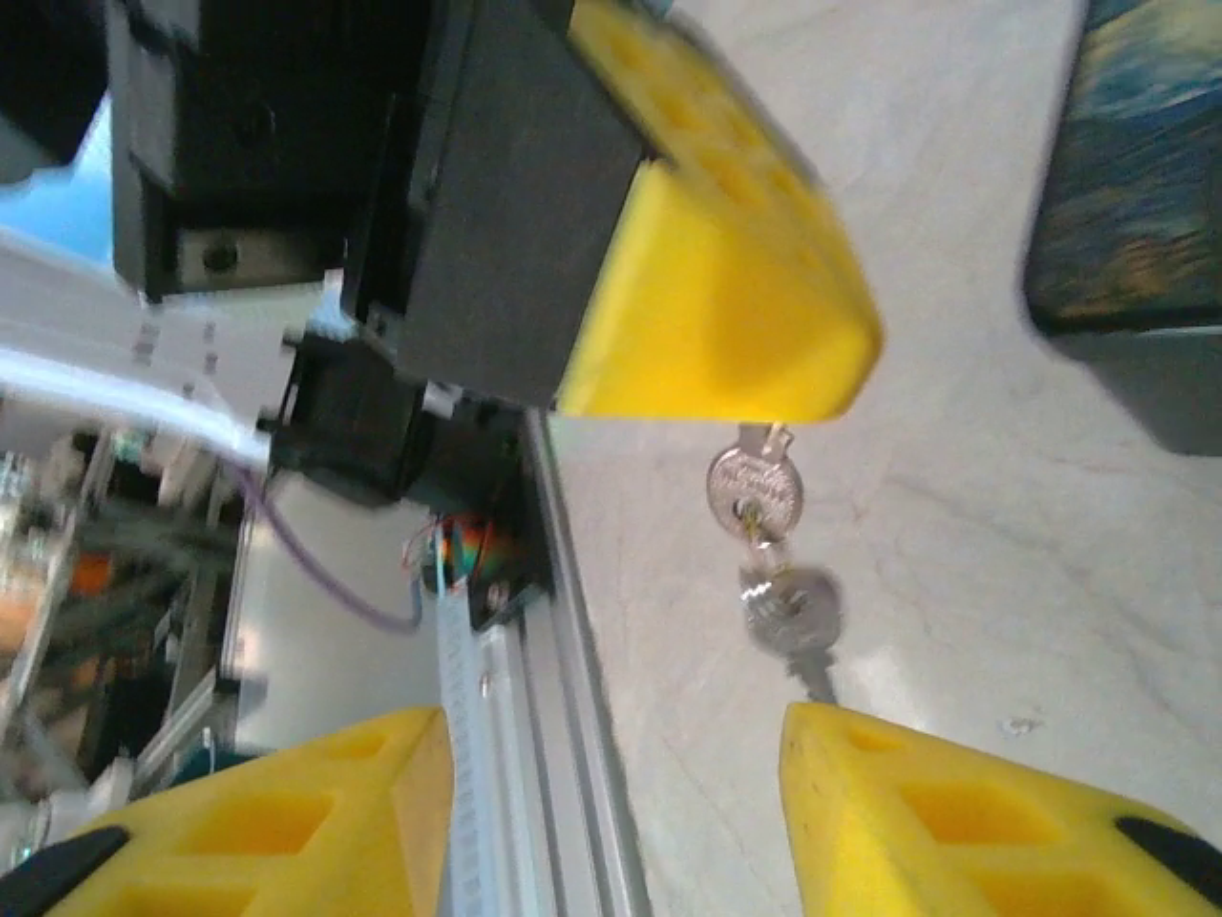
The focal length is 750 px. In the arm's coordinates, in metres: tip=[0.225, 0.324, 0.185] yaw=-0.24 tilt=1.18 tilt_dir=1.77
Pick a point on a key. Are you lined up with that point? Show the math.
Key: pixel (755, 488)
Going straight down, the gripper lands at: (1090, 822)
Offset right in the picture ≈ 0.012 m (measured in the arm's xy plane; from this camera angle, the point appears left of the landing spot)
Offset up in the picture ≈ 0.038 m
Picture right, in the arm's axes = (cos(yaw), sin(yaw)) = (cos(-0.24), sin(-0.24)) = (0.971, -0.238)
Picture up, in the arm's axes = (-sin(yaw), cos(yaw)) = (0.238, 0.971)
Move = offset right × picture right + offset up × picture up = 0.012 × (0.971, -0.238) + 0.038 × (0.238, 0.971) = (0.021, 0.034) m
Target = tip + move = (0.225, 0.324) + (0.021, 0.034) = (0.246, 0.358) m
Distance to move = √(0.021² + 0.034²) = 0.040 m
Lined up (within 0.02 m)? 0.040 ≥ 0.02, so no
